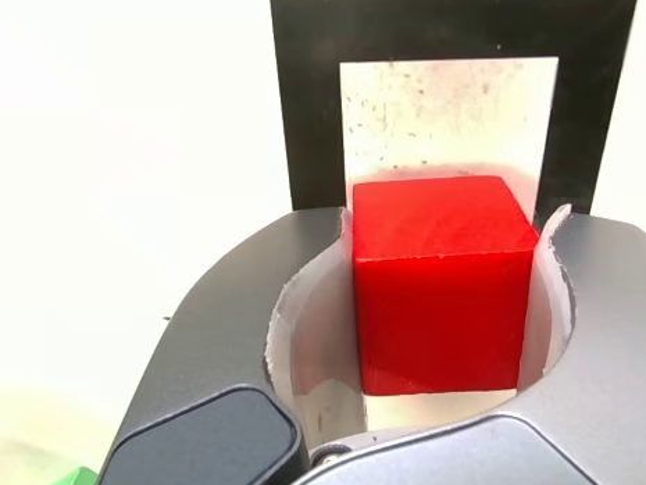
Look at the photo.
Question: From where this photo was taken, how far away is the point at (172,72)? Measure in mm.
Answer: In this image, the depth of the point at (172,72) is roughly 162mm.

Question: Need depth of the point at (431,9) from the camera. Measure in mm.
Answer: Seen from the camera, the point at (431,9) lies at a depth of 147mm.

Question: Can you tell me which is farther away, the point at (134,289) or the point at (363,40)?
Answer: When the point at (134,289) and the point at (363,40) are compared by camera distance, the farther is the point at (134,289).

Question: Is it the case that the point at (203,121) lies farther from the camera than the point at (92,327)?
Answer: no

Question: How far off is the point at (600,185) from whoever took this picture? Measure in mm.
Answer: The estimated depth of the point at (600,185) from the camera is 167mm.

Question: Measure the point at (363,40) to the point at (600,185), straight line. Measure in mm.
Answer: The distance from the point at (363,40) to the point at (600,185) is 87mm.

